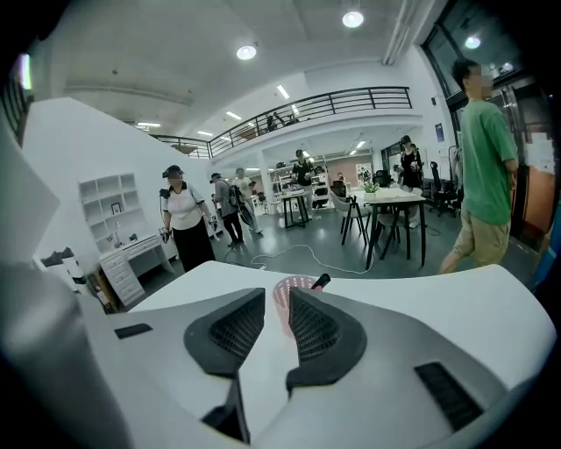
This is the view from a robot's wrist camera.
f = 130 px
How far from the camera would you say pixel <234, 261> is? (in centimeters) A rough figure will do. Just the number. 207
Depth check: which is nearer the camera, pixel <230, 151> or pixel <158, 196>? pixel <158, 196>
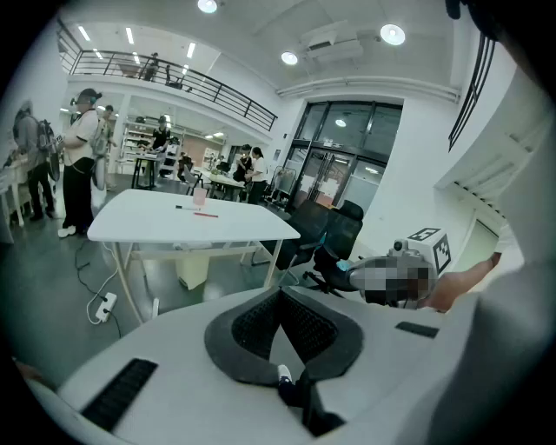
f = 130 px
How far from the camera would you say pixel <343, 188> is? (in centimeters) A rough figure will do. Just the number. 348
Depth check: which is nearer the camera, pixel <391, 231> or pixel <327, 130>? pixel <391, 231>
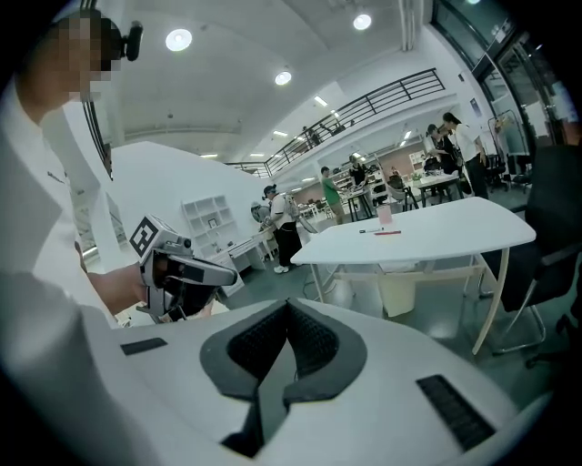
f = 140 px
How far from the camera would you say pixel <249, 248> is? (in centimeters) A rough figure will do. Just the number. 289
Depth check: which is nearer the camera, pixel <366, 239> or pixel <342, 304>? pixel <366, 239>
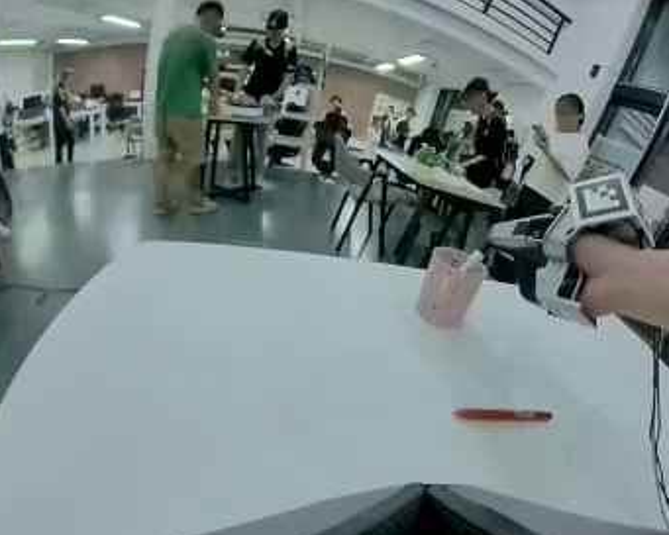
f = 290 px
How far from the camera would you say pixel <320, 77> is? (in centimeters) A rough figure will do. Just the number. 392
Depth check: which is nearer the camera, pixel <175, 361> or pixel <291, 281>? pixel <175, 361>
